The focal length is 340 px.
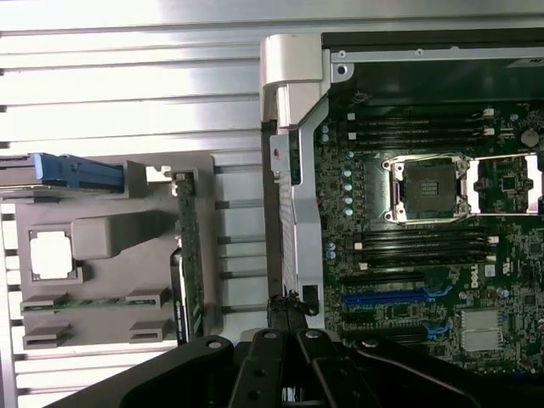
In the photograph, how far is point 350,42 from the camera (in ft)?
0.682

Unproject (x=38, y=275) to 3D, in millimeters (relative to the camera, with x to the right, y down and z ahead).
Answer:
(-249, 73, 354)

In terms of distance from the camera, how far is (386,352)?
3.89 inches

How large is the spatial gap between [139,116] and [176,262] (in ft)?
0.577

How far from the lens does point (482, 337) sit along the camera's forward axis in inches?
14.40

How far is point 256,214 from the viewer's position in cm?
37.8

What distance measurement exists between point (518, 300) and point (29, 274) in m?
0.543

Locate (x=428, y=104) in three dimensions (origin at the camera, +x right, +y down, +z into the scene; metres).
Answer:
(0.168, -0.111, 0.355)

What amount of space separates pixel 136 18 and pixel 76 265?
279 mm

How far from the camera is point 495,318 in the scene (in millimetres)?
365

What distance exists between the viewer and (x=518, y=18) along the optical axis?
0.374 m

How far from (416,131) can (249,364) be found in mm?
340

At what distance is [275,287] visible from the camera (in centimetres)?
36.5

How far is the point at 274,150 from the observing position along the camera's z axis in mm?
224

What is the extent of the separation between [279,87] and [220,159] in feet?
0.562

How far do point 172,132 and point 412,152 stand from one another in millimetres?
264

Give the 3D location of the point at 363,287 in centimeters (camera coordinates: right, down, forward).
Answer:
(10.1, 8.7, 36.6)

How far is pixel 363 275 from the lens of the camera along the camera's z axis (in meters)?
0.363
